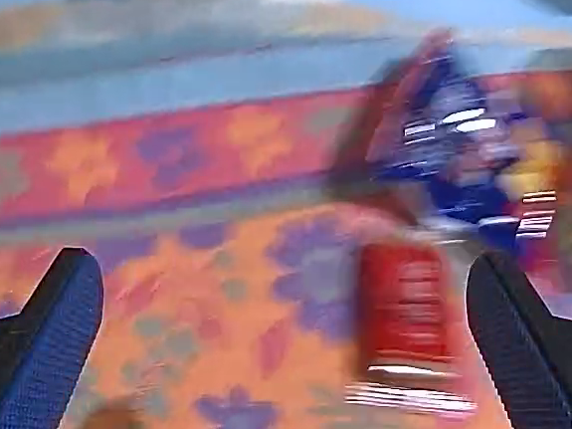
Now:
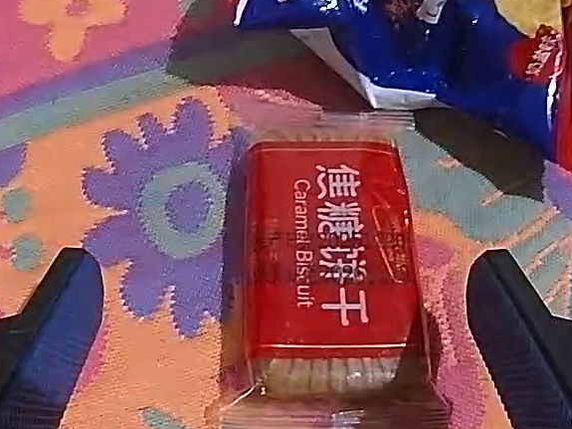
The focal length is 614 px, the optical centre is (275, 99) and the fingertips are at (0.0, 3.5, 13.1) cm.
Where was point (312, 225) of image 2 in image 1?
[404, 291]
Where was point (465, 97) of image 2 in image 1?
[486, 231]
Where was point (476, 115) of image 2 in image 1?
[490, 242]
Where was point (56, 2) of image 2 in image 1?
[249, 131]
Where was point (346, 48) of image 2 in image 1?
[428, 194]
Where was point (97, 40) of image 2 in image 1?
[275, 164]
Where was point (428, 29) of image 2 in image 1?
[473, 190]
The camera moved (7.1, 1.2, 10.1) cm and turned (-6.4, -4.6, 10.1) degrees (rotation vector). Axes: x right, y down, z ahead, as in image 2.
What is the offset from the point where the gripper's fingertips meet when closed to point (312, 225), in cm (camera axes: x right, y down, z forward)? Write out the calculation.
Match in image 1: (404, 291)
Lens distortion: large, but it has little effect on this depth
With the camera's turn undone = (404, 291) rotated by (6.4, 4.6, -10.1) degrees = (478, 192)
Shift in x = 478 - 312 = 166 px
Pixels from centre = 478 - 275 = 203 px
Depth = (focal length × move right - pixels from centre × move ahead) / shift = (614 × 7.1 - 203 × 10.1) / 166 = (4359.4 - 2050.3) / 166 = 2309.1 / 166 = 13.9 cm
Right of the camera = (x - centre x) × depth / focal length = (312 - 275) × 13.9 / 614 = 0.8 cm
Down from the camera = (y - centre y) × depth / focal length = (225 - 99) × 13.9 / 614 = 2.9 cm
Offset = (right, down, depth) - fingertips = (0.8, 2.9, 13.9) - (0.0, 3.5, 13.1) = (0.8, -0.6, 0.8) cm
Is that point where the fingertips would close? maybe
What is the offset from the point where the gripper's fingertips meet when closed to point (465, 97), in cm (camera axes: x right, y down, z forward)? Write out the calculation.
Match in image 1: (486, 231)
Lens distortion: too large to triangulate
Depth ≈ 15.4 cm
Right of the camera = (x - centre x) × depth / focal length = (465 - 275) × 15.4 / 614 = 4.8 cm
Down from the camera = (y - centre y) × depth / focal length = (97 - 99) × 15.4 / 614 = -0.1 cm
Offset = (right, down, depth) - fingertips = (4.8, -0.1, 15.4) - (0.0, 3.5, 13.1) = (4.8, -3.6, 2.3) cm
Is that point where the fingertips would close? no
